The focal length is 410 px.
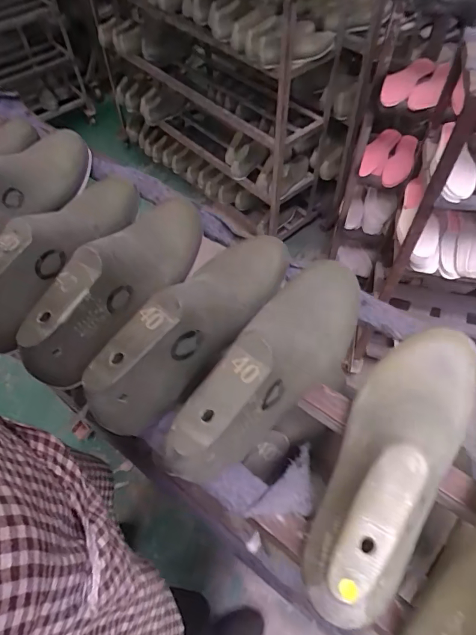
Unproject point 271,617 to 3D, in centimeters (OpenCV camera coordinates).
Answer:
(9.7, 85.4, 116.4)

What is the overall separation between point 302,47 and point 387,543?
133.3cm

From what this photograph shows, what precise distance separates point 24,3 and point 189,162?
4.041 feet

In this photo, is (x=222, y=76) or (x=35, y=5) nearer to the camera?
(x=222, y=76)

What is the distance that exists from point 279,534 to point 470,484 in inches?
6.58

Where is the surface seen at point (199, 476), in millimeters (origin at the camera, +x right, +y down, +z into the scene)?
(-29, 121, 311)

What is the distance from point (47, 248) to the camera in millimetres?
408

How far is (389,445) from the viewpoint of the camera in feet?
0.907

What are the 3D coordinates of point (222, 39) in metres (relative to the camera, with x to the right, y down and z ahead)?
(-0.049, -0.889, 1.307)

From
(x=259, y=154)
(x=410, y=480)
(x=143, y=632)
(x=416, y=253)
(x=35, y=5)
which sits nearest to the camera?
(x=410, y=480)

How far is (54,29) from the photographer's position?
2.179 meters

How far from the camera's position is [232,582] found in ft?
3.992

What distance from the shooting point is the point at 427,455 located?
26.5 centimetres

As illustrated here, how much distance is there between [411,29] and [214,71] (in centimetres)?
89.8

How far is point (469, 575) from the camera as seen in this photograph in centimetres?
26.7

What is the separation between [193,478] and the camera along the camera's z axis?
315 millimetres

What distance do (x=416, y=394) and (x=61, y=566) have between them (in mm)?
306

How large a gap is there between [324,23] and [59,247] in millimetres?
1256

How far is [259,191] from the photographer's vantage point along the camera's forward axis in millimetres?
1662

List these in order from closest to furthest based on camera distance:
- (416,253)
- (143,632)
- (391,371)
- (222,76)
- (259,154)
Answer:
(391,371), (143,632), (416,253), (259,154), (222,76)

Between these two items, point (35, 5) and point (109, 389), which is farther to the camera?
point (35, 5)

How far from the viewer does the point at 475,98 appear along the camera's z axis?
2.392 ft

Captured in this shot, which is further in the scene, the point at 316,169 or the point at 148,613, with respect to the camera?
the point at 316,169
